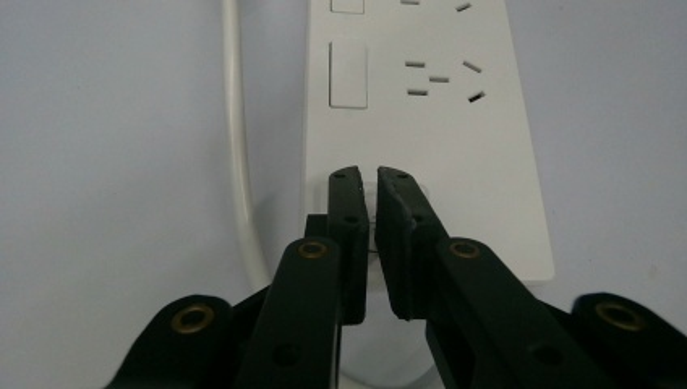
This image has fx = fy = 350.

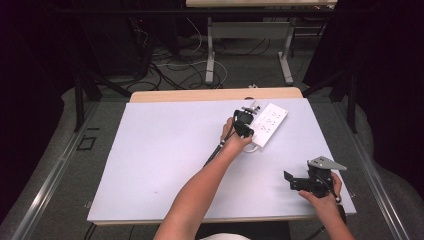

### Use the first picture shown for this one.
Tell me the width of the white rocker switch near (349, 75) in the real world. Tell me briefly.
Roughly 1.4 centimeters.

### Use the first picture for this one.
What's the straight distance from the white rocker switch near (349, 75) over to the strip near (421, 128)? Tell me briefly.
Roughly 3.4 centimeters in a straight line.

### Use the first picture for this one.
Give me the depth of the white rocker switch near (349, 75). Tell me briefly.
13.0 centimeters, roughly.

